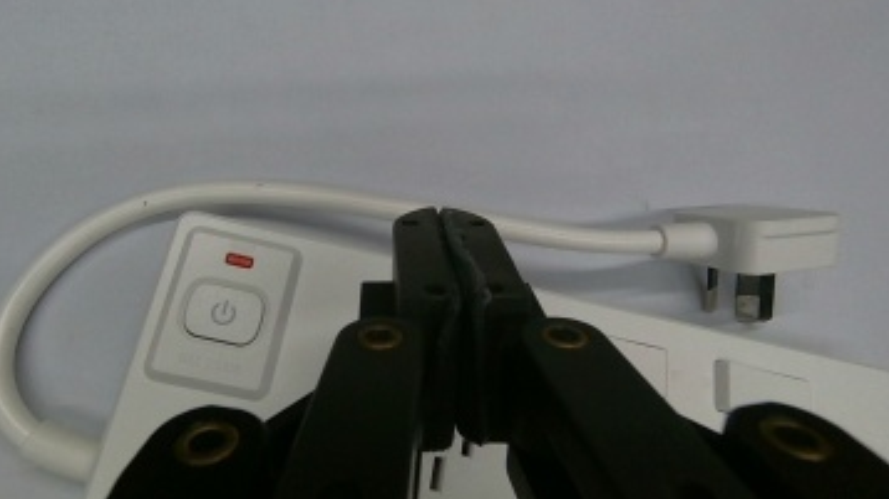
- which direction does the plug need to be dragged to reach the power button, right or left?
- left
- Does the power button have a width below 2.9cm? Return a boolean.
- true
